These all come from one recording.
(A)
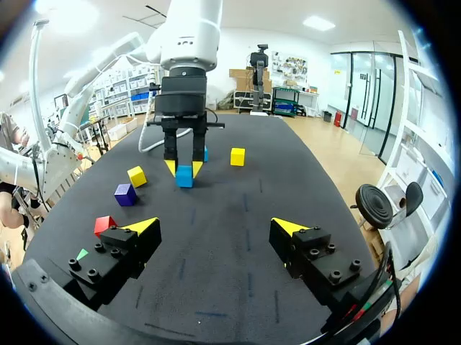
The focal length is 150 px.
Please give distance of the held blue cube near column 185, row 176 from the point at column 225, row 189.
0.08 m.
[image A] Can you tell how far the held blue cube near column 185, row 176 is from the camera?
0.27 m.
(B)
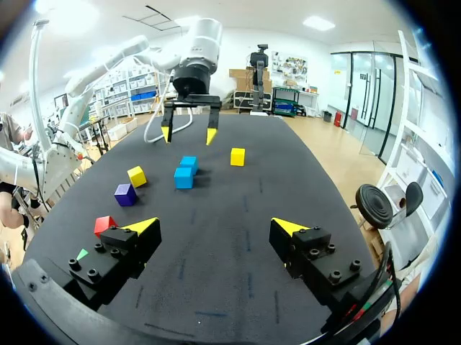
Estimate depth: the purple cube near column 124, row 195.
0.22 m.
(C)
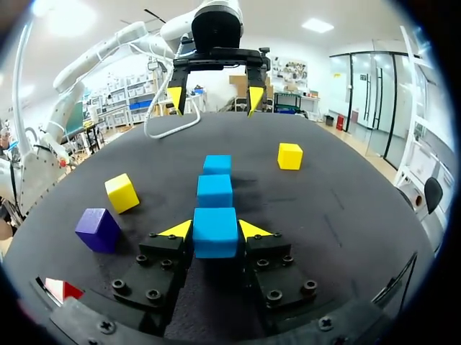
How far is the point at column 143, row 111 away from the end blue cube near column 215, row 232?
4.86 m.
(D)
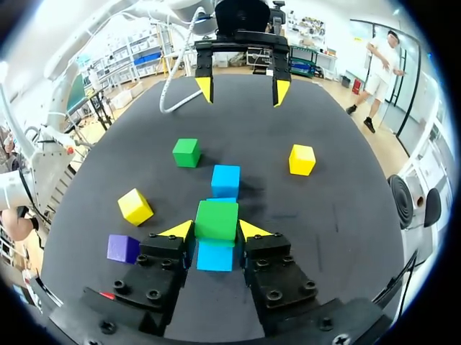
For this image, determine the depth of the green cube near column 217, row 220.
0.10 m.
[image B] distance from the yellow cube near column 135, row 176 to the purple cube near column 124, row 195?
0.06 m.
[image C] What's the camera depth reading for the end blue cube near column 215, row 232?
0.09 m.
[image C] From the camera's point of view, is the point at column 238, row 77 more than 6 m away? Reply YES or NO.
NO.
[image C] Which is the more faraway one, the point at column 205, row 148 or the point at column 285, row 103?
The point at column 285, row 103.
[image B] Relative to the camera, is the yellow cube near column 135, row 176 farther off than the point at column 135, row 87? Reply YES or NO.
NO.
